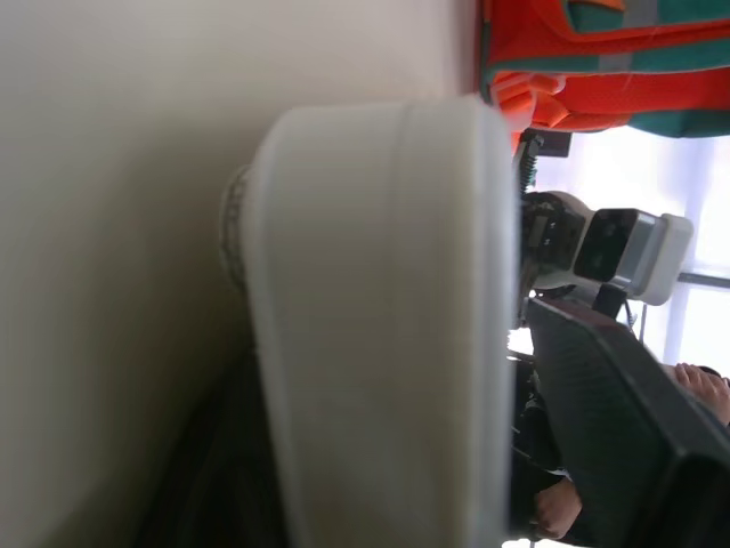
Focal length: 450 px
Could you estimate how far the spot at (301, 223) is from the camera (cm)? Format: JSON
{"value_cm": 5.3}
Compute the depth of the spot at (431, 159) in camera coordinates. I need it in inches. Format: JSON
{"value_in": 2.1}
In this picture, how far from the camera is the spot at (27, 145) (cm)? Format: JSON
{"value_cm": 4.4}
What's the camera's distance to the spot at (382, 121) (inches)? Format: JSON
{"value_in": 2.3}
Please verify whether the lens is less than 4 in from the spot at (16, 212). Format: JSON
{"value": true}
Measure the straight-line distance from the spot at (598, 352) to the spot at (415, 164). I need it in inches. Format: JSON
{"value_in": 1.7}
